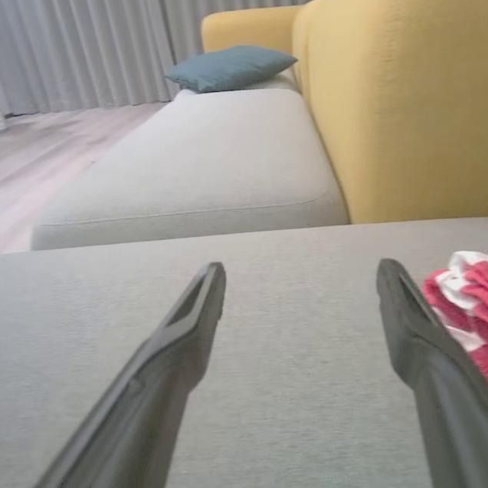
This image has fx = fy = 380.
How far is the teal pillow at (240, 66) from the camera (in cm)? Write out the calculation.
Real size ≈ 53.5 cm
Edges: (174, 82), (289, 55)
Size in pixels = sqrt((289 - 174)^2 + (82 - 55)^2) = 118 px
Distance from the camera = focal length * real size / size in pixels = 380 * 53.5 / 118 = 172.3 cm
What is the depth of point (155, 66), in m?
3.406
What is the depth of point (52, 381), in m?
0.271
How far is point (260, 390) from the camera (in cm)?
25.4
